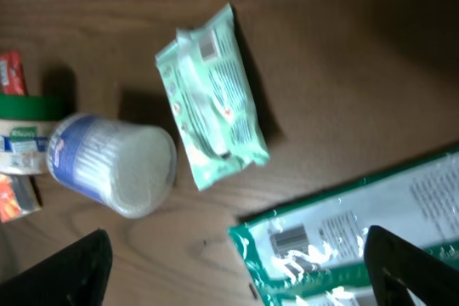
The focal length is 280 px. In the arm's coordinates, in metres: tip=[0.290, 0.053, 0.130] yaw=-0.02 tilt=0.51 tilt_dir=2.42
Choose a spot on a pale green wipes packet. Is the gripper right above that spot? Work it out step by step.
Pale green wipes packet: pixel (198, 63)
Going straight down, the gripper lands at: (302, 178)
Offset right in the picture ≈ -0.081 m
Offset up in the picture ≈ 0.092 m
Picture right, in the arm's axes = (cos(yaw), sin(yaw)) = (cos(-0.02), sin(-0.02)) = (1.000, -0.020)
Picture up, in the arm's axes = (-sin(yaw), cos(yaw)) = (0.020, 1.000)
Move = offset right · picture right + offset up · picture up = -0.081 · (1.000, -0.020) + 0.092 · (0.020, 1.000) = (-0.079, 0.094) m
New position = tip + move = (0.290, 0.053) + (-0.079, 0.094) = (0.211, 0.147) m
Distance to move = √((-0.079)² + 0.094²) = 0.123 m
Lined up (within 0.02 m)? 0.123 ≥ 0.02, so no
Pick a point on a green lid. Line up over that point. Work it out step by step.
Green lid: pixel (17, 107)
Going straight down, the gripper lands at: (302, 178)
Offset right in the picture ≈ -0.273 m
Offset up in the picture ≈ 0.059 m
Picture right, in the arm's axes = (cos(yaw), sin(yaw)) = (cos(-0.02), sin(-0.02)) = (1.000, -0.020)
Picture up, in the arm's axes = (-sin(yaw), cos(yaw)) = (0.020, 1.000)
Move = offset right · picture right + offset up · picture up = -0.273 · (1.000, -0.020) + 0.059 · (0.020, 1.000) = (-0.272, 0.064) m
New position = tip + move = (0.290, 0.053) + (-0.272, 0.064) = (0.018, 0.117) m
Distance to move = √((-0.272)² + 0.064²) = 0.279 m
Lined up before the move (within 0.02 m)? 0.279 ≥ 0.02, so no
